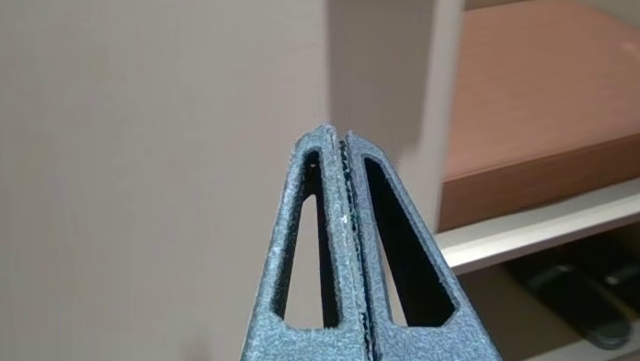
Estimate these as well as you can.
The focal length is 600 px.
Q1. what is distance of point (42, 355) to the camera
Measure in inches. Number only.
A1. 16.7

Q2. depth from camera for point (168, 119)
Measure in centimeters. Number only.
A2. 37.0

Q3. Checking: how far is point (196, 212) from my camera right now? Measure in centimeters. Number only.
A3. 41.6

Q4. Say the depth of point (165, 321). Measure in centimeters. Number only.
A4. 45.8

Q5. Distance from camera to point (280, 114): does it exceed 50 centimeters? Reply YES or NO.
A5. NO

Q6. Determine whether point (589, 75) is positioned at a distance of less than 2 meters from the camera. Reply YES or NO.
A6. YES

